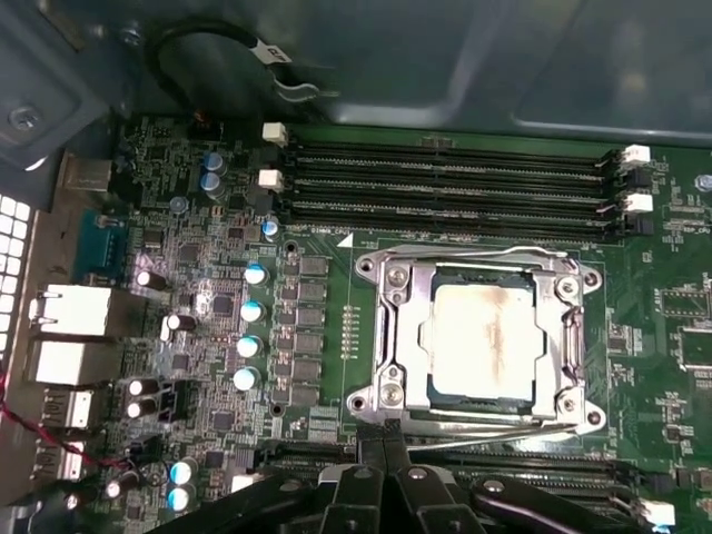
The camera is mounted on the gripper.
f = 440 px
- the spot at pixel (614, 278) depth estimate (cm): 18.4
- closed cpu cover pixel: (414, 335)
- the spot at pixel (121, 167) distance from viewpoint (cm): 18.4
